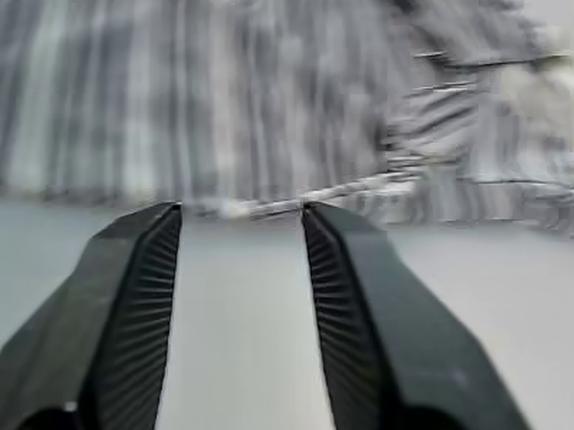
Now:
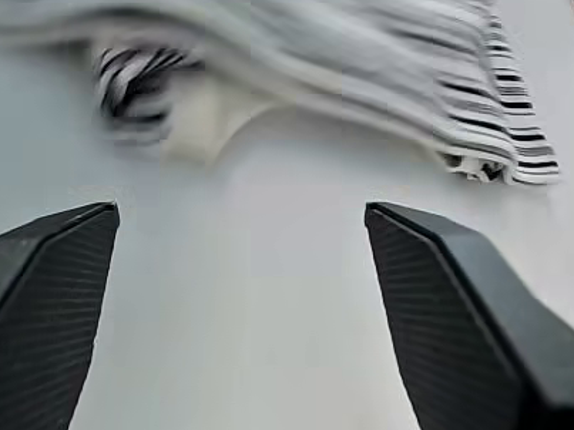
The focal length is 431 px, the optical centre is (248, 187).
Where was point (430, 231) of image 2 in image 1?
on the gripper
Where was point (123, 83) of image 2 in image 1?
moved
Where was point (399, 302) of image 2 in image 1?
on the gripper
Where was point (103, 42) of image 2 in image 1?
moved
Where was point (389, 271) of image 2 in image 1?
on the gripper
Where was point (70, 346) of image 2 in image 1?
on the gripper
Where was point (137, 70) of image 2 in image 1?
moved
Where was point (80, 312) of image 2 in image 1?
on the gripper
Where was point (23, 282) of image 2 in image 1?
on the gripper
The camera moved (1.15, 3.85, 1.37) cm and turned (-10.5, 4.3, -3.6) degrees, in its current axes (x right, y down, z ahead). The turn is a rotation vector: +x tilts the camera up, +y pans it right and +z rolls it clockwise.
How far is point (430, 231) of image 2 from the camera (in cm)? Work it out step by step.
Same point in image 1: it moves with the camera, so can't triangulate
Estimated depth: about 7.2 cm
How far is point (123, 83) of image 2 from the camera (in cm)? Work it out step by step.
Same point in image 1: it moved, so can't triangulate
Estimated depth: about 13.5 cm
